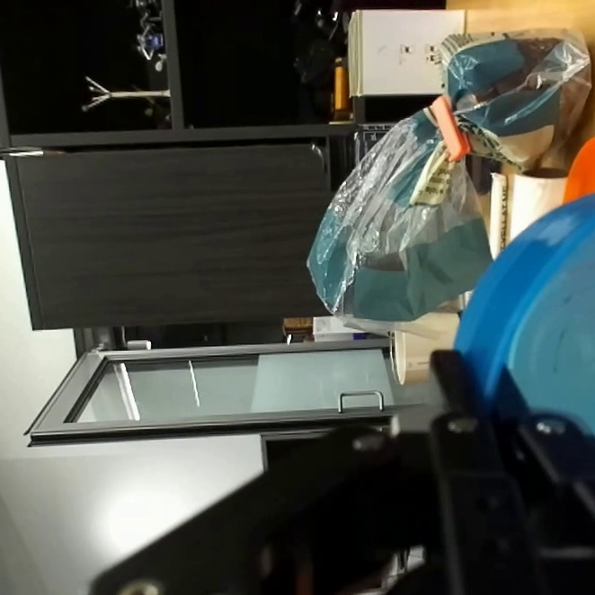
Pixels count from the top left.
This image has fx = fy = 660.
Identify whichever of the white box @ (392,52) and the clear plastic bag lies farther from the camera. the white box
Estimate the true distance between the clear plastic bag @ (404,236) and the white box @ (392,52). about 0.438 m
